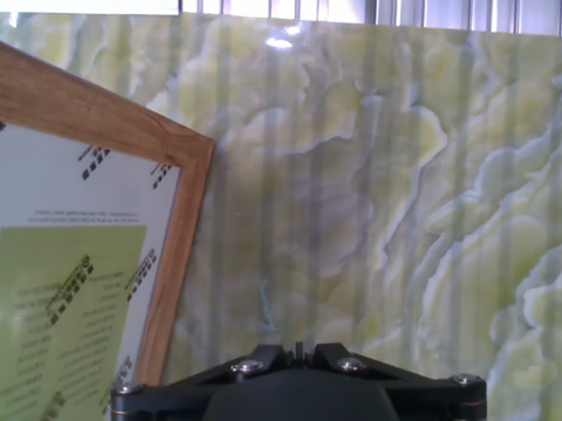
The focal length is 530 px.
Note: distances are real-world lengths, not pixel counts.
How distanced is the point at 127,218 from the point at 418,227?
23.2 centimetres

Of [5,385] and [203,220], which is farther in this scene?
[203,220]

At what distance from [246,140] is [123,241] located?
13.8 centimetres

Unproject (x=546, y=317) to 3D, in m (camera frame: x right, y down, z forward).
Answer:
(0.223, 0.090, 0.437)

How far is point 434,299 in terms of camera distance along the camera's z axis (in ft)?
1.439

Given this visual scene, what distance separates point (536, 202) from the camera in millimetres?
435

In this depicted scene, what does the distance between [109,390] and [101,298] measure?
8.3cm

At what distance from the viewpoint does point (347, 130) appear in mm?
437

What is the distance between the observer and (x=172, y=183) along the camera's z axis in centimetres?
39.9

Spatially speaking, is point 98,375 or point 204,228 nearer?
point 98,375

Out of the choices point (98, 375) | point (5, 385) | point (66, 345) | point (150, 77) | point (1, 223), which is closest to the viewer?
point (1, 223)

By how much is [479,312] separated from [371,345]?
0.095m

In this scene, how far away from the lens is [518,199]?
435mm

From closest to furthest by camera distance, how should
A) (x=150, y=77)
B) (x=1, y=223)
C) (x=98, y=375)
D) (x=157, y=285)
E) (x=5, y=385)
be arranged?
(x=1, y=223), (x=5, y=385), (x=98, y=375), (x=157, y=285), (x=150, y=77)

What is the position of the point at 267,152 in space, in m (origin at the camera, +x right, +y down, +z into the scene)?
(-0.011, -0.048, 0.438)

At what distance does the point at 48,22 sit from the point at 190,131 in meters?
0.162

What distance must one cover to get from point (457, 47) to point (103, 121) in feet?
0.966

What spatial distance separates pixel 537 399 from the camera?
0.439 meters

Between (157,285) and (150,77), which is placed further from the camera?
(150,77)

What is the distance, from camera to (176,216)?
1.351 ft

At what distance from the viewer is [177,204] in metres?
0.410

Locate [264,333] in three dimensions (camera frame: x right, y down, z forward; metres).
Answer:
(-0.014, 0.103, 0.442)

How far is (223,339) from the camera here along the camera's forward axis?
443 millimetres
